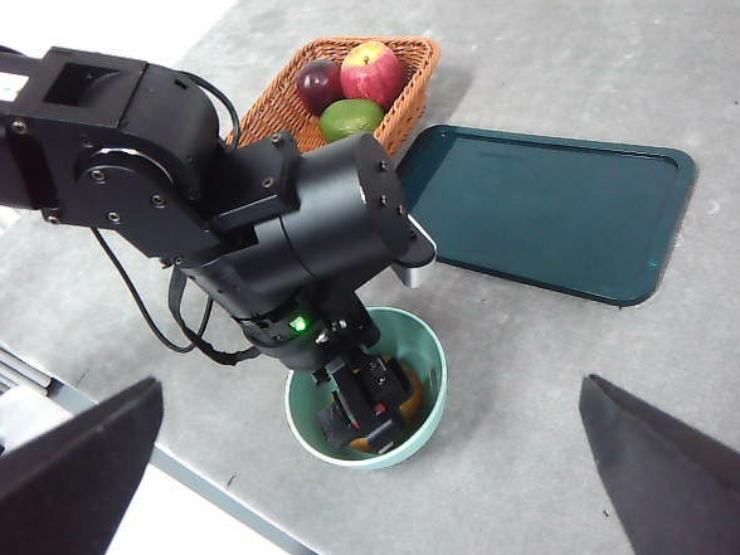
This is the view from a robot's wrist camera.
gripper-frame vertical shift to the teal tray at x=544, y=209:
down: 7.0 cm
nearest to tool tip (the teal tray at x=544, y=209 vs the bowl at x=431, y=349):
bowl
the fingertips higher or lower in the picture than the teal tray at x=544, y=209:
lower
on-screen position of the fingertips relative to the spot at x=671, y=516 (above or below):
above
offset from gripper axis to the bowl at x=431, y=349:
right: 4.2 cm / down: 13.4 cm
